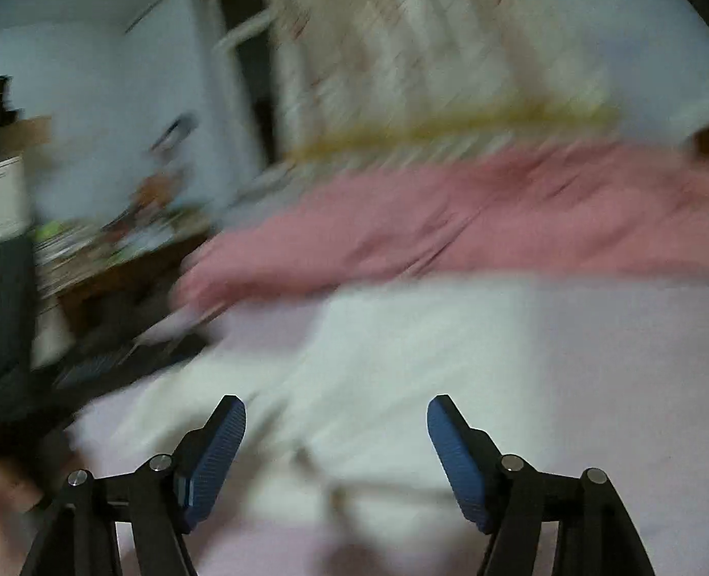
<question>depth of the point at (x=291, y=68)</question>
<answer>107.3 centimetres or so.</answer>
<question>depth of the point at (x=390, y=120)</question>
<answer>113.5 centimetres or so.</answer>
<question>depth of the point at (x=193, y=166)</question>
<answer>150.0 centimetres or so.</answer>
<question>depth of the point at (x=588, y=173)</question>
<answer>55.3 centimetres or so.</answer>
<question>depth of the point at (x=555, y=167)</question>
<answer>63.1 centimetres or so.</answer>
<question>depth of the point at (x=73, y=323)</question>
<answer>85.3 centimetres or so.</answer>
